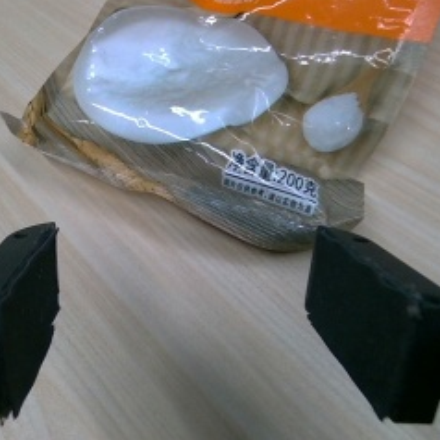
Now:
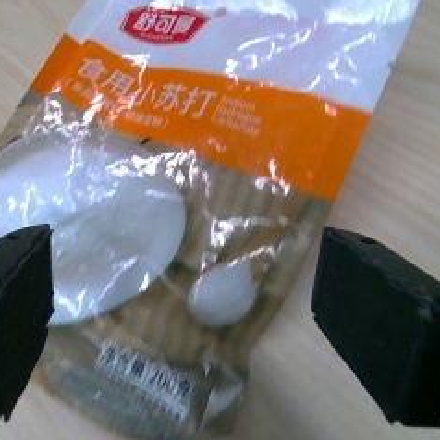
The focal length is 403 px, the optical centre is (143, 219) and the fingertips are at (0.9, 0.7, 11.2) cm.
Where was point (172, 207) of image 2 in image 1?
[273, 60]
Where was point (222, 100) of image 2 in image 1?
out of view
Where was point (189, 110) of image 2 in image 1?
out of view
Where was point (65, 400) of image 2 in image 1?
[189, 211]
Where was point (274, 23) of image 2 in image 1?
out of view
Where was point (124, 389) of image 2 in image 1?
[250, 196]
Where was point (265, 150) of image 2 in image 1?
[360, 17]
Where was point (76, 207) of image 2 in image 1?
[184, 61]
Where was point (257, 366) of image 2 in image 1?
[367, 188]
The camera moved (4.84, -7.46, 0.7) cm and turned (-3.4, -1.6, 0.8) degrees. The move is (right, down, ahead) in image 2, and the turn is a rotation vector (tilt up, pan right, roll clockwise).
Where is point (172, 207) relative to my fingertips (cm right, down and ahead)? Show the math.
Match in image 1: (273, 60)
Lens distortion: small
With the camera's turn undone = (273, 60) rotated by (3.4, 1.6, -0.8) degrees = (287, 28)
Parallax in y = 28 - 207 = -179 px
Pixels from centre = 28 - 219 = -191 px
Depth = (focal length * move down - pixels from centre * move ahead) / parallax = (403 * (-7.46) - (-191) * 0.7) / (-179) = (-3006.38 - (-133.7)) / (-179) = -2872.68 / (-179) = 16.0 cm
Right of the camera = (x - centre x) * depth / focal length = (172 - 143) * 16.0 / 403 = 1.2 cm
Down from the camera = (y - centre y) * depth / focal length = (207 - 219) * 16.0 / 403 = -0.5 cm
From the fingertips = (right, down, depth) - fingertips = (1.2, -0.5, 16.0) - (0.9, 0.7, 11.2) = (0.3, -1.2, 4.8) cm
Would the fingertips close on that exact spot? no
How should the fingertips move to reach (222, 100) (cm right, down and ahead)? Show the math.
Match in image 1: out of view, so can't triangulate
Depth by eye ~ 16.7 cm
Right of the camera = (x - centre x) * depth / focal length = (222 - 143) * 16.7 / 403 = 3.3 cm
Down from the camera = (y - centre y) * depth / focal length = (100 - 219) * 16.7 / 403 = -4.9 cm
From the fingertips = (right, down, depth) - fingertips = (3.3, -4.9, 16.7) - (0.9, 0.7, 11.2) = (2.4, -5.6, 5.5) cm
Would the fingertips close on that exact spot? no
